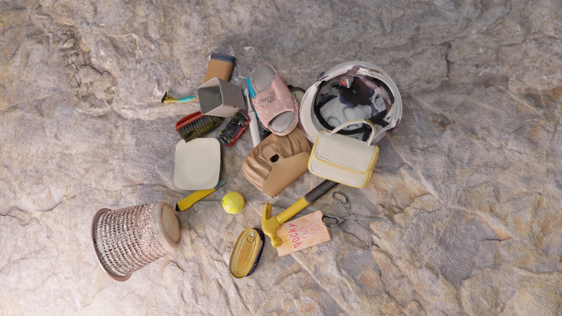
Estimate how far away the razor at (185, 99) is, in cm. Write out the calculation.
Edges: (162, 97), (196, 97)
Actual size parallel to the image plane: about 11.0 cm
Size in the image = 196 - 162 = 34 px
Focal length: about 400 px
Distance = focal length * actual size / size in the image = 400 * 11.0 / 34 = 129.4 cm
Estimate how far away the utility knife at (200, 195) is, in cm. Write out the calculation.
Edges: (175, 210), (224, 181)
Actual size parallel to the image plane: about 17.6 cm
Size in the image = sqrt((224 - 175)^2 + (210 - 181)^2) = 57 px
Distance = focal length * actual size / size in the image = 400 * 17.6 / 57 = 123.5 cm
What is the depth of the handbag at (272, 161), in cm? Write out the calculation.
Edges: (250, 182), (306, 137)
Actual size parallel to the image plane: about 20.0 cm
Size in the image = sqrt((306 - 250)^2 + (182 - 137)^2) = 72 px
Distance = focal length * actual size / size in the image = 400 * 20.0 / 72 = 111.1 cm
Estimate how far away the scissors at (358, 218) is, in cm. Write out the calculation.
Edges: (332, 197), (387, 220)
Actual size parallel to the image plane: about 16.1 cm
Size in the image = sqrt((387 - 332)^2 + (220 - 197)^2) = 60 px
Distance = focal length * actual size / size in the image = 400 * 16.1 / 60 = 107.3 cm
